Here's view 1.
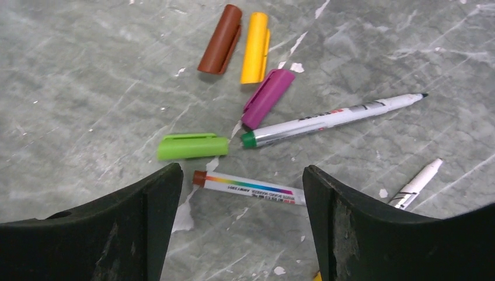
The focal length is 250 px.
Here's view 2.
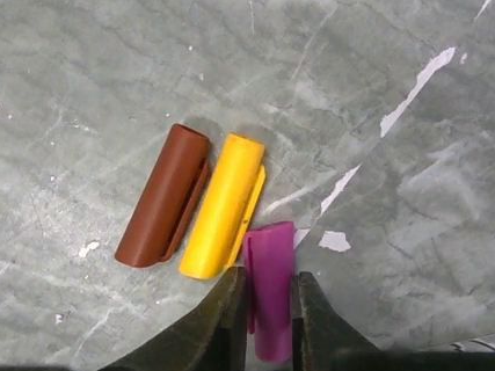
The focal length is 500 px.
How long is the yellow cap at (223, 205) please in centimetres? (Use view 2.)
Approximately 4.2 centimeters.

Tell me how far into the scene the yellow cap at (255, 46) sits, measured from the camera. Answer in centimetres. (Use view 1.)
It's 14.9 centimeters away.

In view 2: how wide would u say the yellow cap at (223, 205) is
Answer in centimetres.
I'd put it at 1.4 centimeters.

